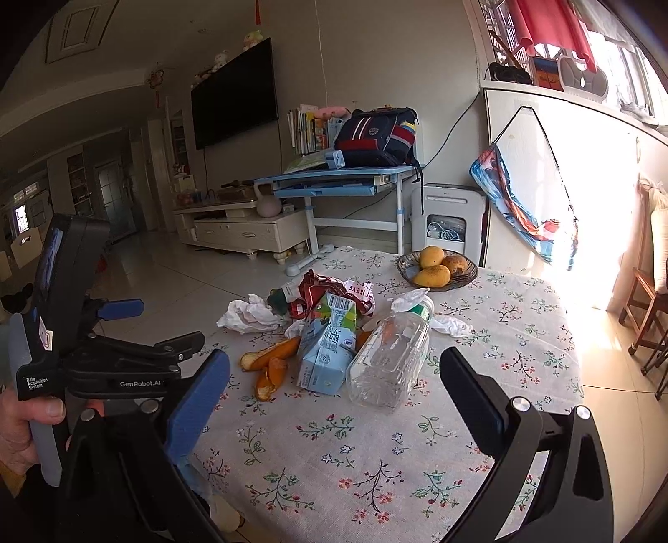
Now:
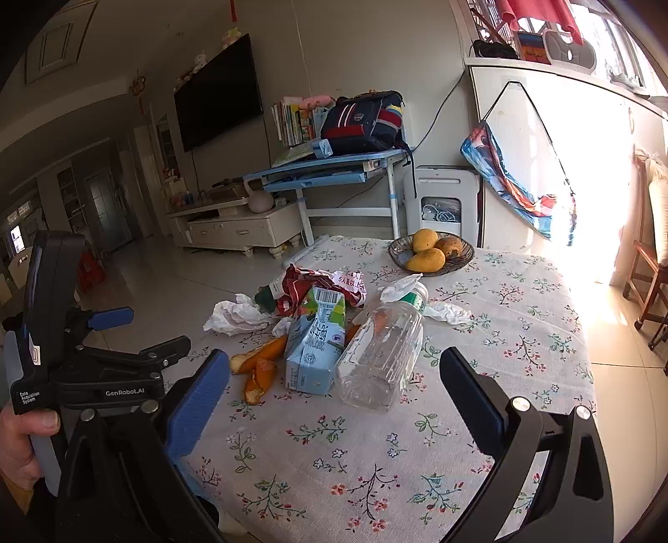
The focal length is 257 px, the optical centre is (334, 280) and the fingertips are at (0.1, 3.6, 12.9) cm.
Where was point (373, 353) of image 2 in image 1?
[380, 360]
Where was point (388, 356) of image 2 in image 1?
[398, 360]
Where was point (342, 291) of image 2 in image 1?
[354, 299]
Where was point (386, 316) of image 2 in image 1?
[394, 325]
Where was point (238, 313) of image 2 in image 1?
[251, 313]
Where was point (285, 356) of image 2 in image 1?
[299, 355]
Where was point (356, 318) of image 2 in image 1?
[366, 326]
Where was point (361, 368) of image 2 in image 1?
[372, 370]
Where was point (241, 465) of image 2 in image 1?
[250, 457]
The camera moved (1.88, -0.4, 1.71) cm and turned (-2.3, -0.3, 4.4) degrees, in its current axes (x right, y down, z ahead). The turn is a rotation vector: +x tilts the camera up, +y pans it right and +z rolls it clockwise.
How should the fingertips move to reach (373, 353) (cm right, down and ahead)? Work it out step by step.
Match in image 1: (380, 360)
Lens distortion: too large to triangulate
Depth by eye ≈ 20.8 cm
Right of the camera ≈ 3.3 cm
Down from the camera ≈ 6.1 cm
From the fingertips = (right, down, depth) - fingertips = (3.3, 6.1, 20.8) - (0.1, 3.6, 12.9) = (3.2, 2.5, 7.9) cm
Would closing now pinch that exact spot? no
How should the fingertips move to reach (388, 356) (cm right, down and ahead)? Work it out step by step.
Match in image 1: (398, 360)
Lens distortion: too large to triangulate
Depth by eye ≈ 20.4 cm
Right of the camera ≈ 4.5 cm
Down from the camera ≈ 6.3 cm
From the fingertips = (right, down, depth) - fingertips = (4.5, 6.3, 20.4) - (0.1, 3.6, 12.9) = (4.4, 2.7, 7.5) cm
Would closing now pinch that exact spot? no
